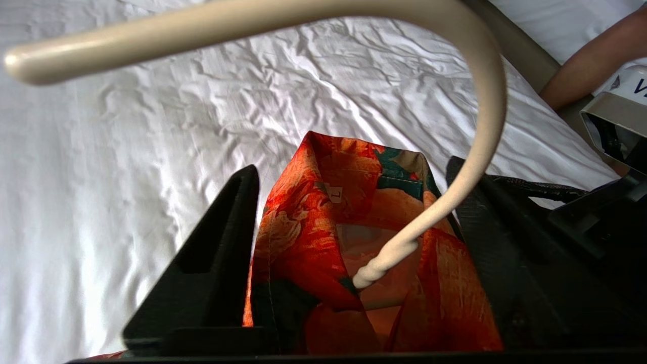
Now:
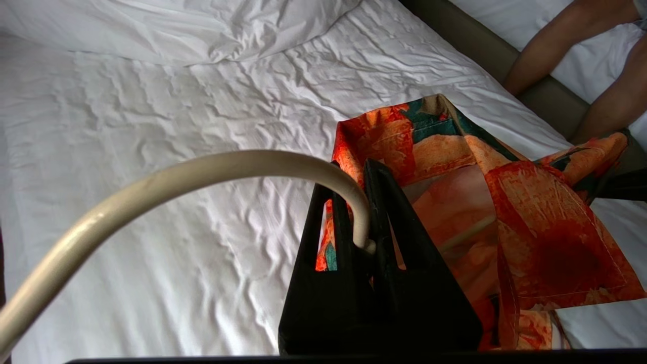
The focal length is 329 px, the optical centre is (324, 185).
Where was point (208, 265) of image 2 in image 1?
[143, 235]
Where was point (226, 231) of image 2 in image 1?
[175, 200]
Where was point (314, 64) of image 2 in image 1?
[321, 36]
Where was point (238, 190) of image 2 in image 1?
[201, 156]
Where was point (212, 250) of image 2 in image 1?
[154, 219]
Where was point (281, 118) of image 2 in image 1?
[271, 86]
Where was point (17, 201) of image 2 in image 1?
out of view
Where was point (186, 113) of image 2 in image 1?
[167, 66]
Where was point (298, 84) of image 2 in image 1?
[299, 53]
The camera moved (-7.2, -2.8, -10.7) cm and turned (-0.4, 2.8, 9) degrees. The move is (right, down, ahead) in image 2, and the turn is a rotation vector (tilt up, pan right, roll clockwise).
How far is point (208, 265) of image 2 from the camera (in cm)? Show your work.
Same point in image 1: (143, 235)
Lens distortion: small
Corrected for the turn = (143, 235) rotated by (0.4, -2.8, -9) degrees = (132, 264)
Shift in x = 132 - 208 = -76 px
Pixels from centre = 132 - 324 = -192 px
Depth = (focal length * move right - pixels from centre * move ahead) / shift = (329 * (-7.2) - (-192) * (-10.7)) / (-76) = (-2368.8 - 2054.4) / (-76) = -4423.2 / (-76) = 58.2 cm
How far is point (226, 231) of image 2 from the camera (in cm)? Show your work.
Same point in image 1: (175, 200)
Lens distortion: small
Corrected for the turn = (175, 200) rotated by (0.4, -2.8, -9) degrees = (159, 223)
Shift in x = 159 - 226 = -67 px
Pixels from centre = 159 - 324 = -165 px
Depth = (focal length * move right - pixels from centre * move ahead) / shift = (329 * (-7.2) - (-165) * (-10.7)) / (-67) = (-2368.8 - 1765.5) / (-67) = -4134.3 / (-67) = 61.7 cm
